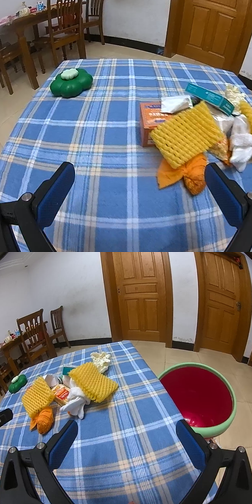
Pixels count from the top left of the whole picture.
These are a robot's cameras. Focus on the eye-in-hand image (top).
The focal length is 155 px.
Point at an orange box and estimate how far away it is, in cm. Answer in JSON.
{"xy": [151, 118], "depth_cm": 19.9}
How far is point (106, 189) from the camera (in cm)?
17.1
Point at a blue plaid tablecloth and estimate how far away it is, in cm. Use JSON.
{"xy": [97, 128], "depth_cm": 23.9}
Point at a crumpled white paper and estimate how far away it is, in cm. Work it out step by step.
Pixel: (176, 103)
Opposite edges: (160, 106), (192, 102)
Apparent span = √((192 - 160)² + (106 - 102)²) = 32 px
Actual span ≈ 4.5 cm
Distance from the camera = focal length · actual span / apparent span = 155 · 4.5 / 32 = 21.8 cm
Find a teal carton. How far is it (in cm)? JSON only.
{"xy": [210, 97], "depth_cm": 23.2}
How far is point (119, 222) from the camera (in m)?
0.143
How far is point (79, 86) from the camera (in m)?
0.291
